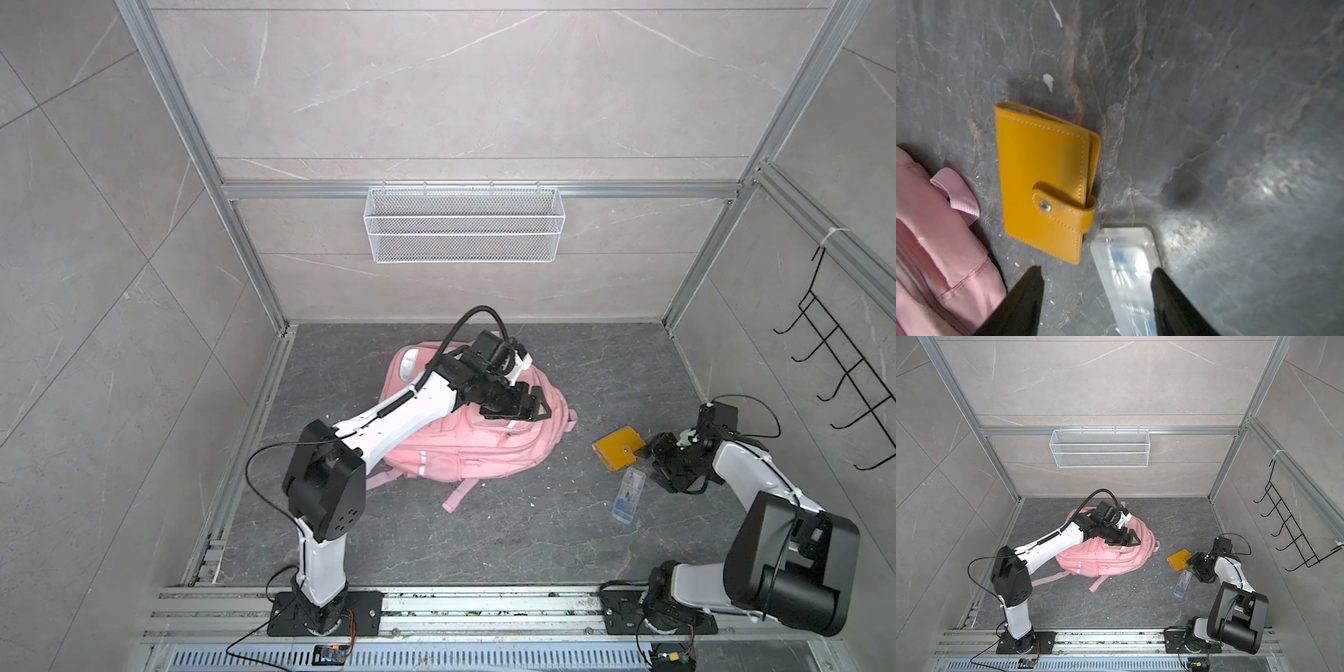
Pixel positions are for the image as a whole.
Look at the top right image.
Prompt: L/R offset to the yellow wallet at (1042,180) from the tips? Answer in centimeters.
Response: 3.4 left

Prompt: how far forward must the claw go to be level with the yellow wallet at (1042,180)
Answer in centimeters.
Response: 4.6

